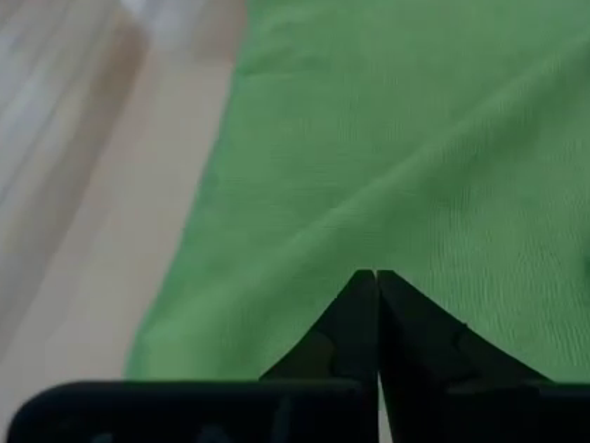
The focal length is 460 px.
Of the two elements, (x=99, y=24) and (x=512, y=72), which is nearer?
(x=512, y=72)

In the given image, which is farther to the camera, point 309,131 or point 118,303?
point 309,131

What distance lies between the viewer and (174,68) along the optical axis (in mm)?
320

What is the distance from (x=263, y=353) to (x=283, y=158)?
0.109 m

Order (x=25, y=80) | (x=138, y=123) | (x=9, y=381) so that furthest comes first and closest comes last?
(x=25, y=80), (x=138, y=123), (x=9, y=381)

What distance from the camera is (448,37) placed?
0.942ft

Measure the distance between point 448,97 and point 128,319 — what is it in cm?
20.7

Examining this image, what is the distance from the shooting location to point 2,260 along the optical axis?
0.249 meters

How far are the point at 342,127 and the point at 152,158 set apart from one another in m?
0.112

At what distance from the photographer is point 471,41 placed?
281 mm

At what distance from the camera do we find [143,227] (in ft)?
0.804

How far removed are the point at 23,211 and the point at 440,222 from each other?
0.226 m

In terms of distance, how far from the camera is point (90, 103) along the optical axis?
1.027 feet

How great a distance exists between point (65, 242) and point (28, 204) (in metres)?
0.041

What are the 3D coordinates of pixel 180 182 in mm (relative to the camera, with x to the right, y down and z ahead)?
(-62, -22, 259)

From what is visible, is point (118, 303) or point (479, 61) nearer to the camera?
point (118, 303)

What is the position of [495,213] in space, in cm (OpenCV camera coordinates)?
(9.7, -0.4, 21.1)

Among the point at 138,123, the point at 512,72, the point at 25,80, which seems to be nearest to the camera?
the point at 512,72

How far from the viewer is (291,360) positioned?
65 millimetres

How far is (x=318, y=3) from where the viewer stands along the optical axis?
1.073ft

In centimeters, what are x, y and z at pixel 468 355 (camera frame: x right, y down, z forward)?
(2.5, 1.9, 6.3)

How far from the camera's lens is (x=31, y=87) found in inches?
13.16

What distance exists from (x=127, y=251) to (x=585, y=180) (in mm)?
233
